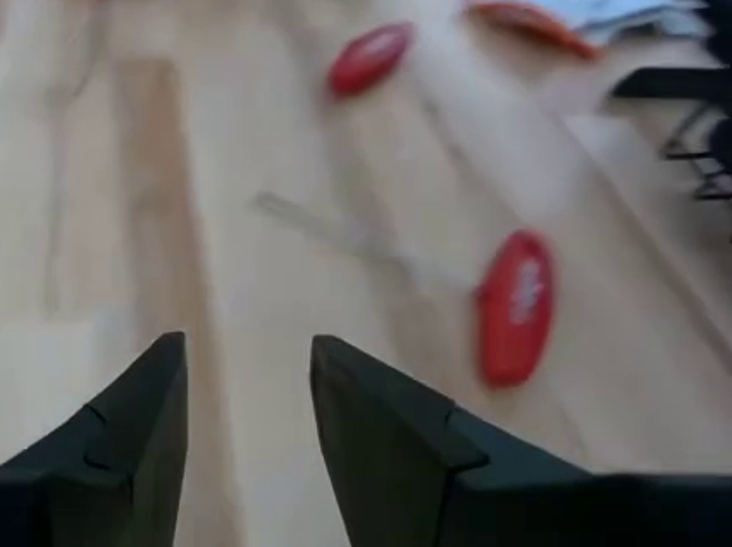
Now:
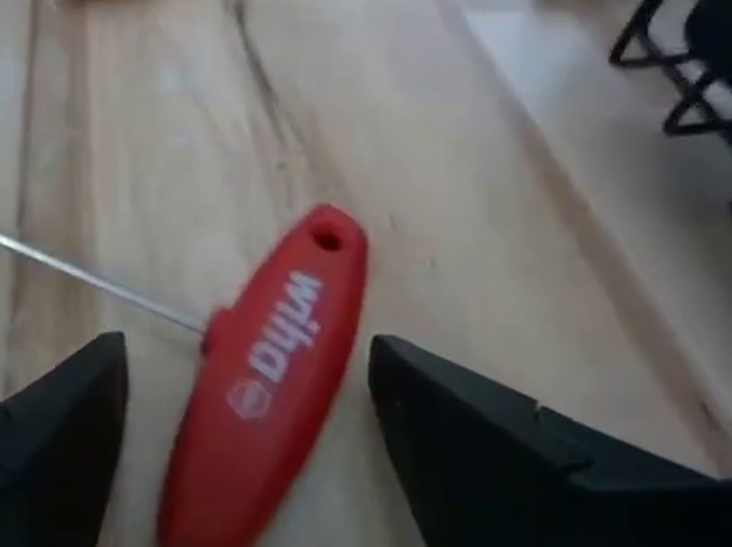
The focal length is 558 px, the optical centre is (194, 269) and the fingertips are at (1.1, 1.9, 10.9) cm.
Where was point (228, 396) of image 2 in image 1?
[505, 316]
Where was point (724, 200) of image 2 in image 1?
[727, 236]
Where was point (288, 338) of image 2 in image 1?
[530, 289]
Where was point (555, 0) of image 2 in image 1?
[615, 109]
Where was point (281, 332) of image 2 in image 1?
[522, 288]
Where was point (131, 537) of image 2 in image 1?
[459, 376]
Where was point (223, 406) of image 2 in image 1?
[503, 320]
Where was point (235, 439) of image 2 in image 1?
[513, 332]
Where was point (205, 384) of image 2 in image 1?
[489, 313]
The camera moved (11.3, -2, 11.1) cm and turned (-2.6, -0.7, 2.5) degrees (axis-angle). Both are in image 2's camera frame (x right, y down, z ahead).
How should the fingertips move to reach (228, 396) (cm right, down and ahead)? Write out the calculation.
Match in image 1: (505, 316)
Lens distortion: small
Without the rotation = (505, 316) rotated by (2.6, 0.7, -2.5) degrees = (514, 277)
Shift in x = 514 - 228 = 286 px
Pixels from centre = 514 - 194 = 320 px
Depth = (focal length * move right - pixels from centre * move ahead) / shift = (558 * 11.3 - 320 * 11.1) / 286 = (6305.4 - 3552) / 286 = 2753.4 / 286 = 9.6 cm
Right of the camera = (x - centre x) * depth / focal length = (228 - 194) * 9.6 / 558 = 0.6 cm
Down from the camera = (y - centre y) * depth / focal length = (396 - 269) * 9.6 / 558 = 2.2 cm
From the fingertips = (right, down, depth) - fingertips = (0.6, 2.2, 9.6) - (1.1, 1.9, 10.9) = (-0.5, 0.3, -1.3) cm
If I closed now, would that point be between the fingertips? yes
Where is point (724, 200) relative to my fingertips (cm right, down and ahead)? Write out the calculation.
Match in image 1: (727, 236)
Lens distortion: small, but the parallax is too slight for a reliable depth
Depth by eye: about 15.1 cm
Right of the camera: about 14.6 cm
Down from the camera: about -1.9 cm
From the fingertips = (right, down, depth) - fingertips = (14.6, -1.9, 15.1) - (1.1, 1.9, 10.9) = (13.5, -3.8, 4.2) cm
If I closed now, would that point be between the fingertips? no
